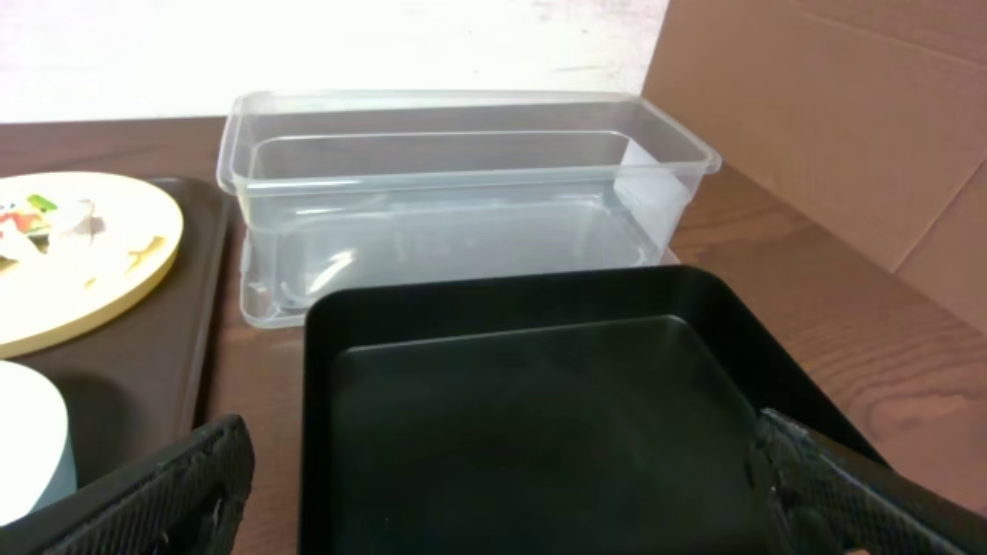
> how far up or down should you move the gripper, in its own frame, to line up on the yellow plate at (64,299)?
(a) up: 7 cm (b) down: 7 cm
b
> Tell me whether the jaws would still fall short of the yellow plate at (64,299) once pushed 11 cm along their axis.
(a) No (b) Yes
b
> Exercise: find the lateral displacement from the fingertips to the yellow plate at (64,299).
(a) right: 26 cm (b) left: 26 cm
b
